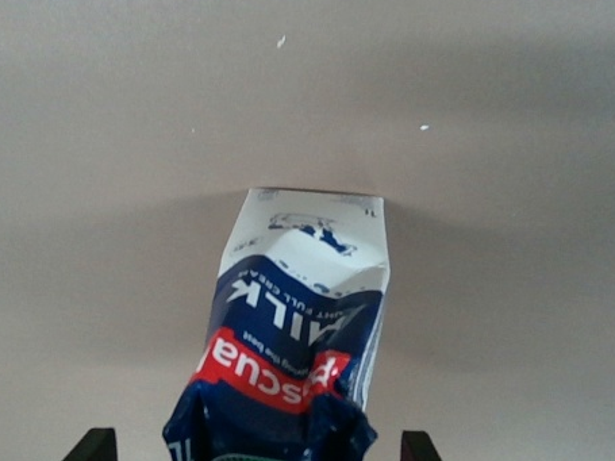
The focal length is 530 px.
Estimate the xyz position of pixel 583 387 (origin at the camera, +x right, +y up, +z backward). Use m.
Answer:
(0.182, -0.104, -0.343)

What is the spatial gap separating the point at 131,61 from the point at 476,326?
0.251 m

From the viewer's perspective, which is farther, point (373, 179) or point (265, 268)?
point (373, 179)

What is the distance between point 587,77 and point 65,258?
1.011 feet

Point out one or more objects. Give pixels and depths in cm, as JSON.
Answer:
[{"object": "milk", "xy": [293, 356], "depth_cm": 15.9}]

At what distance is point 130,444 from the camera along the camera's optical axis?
14.94 inches

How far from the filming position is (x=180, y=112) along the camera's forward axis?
0.283m

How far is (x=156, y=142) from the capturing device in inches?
11.38

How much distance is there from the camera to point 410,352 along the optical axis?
0.337 metres

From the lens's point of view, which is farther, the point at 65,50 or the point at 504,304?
the point at 504,304

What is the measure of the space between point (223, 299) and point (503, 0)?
0.650 feet

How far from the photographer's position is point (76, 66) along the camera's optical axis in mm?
275

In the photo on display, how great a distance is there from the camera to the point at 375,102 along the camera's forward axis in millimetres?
277

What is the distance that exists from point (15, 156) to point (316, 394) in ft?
0.810

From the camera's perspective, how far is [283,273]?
190mm

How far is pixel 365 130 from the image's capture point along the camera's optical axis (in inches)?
11.14

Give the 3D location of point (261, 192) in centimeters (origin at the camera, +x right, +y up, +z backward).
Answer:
(-2.5, 2.0, -28.9)

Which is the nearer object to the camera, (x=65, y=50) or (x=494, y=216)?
(x=65, y=50)
